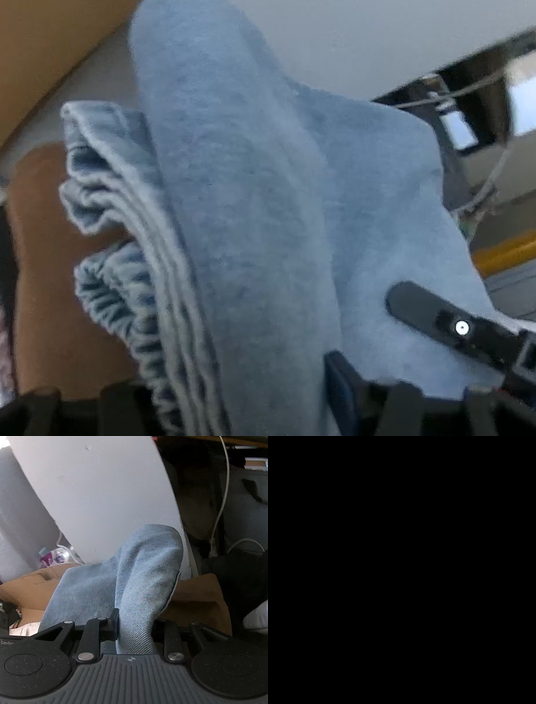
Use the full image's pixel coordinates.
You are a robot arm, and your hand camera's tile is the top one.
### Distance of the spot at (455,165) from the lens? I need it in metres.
Close to 0.59 m.

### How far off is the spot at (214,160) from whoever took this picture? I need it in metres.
Depth: 0.12 m.

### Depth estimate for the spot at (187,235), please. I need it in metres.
The camera is 0.11 m from the spot at (187,235).

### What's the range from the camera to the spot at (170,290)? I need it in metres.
Approximately 0.11 m.

